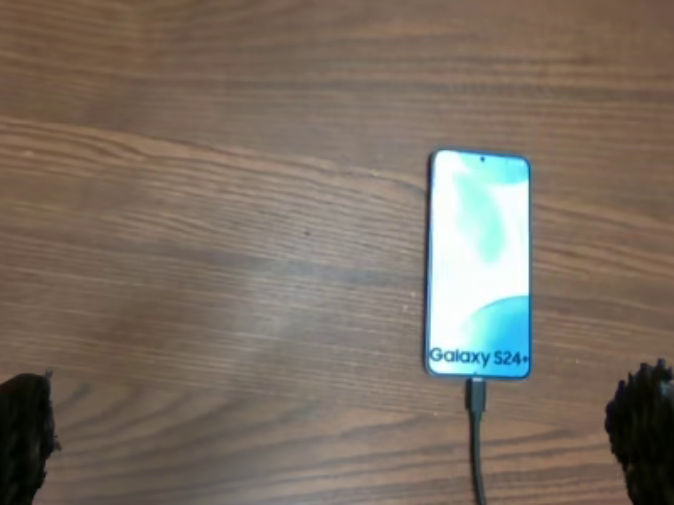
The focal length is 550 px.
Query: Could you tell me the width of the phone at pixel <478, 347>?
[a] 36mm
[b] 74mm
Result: b
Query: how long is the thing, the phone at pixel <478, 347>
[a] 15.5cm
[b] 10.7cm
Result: a
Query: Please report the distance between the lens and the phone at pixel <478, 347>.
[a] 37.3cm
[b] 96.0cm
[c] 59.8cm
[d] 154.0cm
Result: a
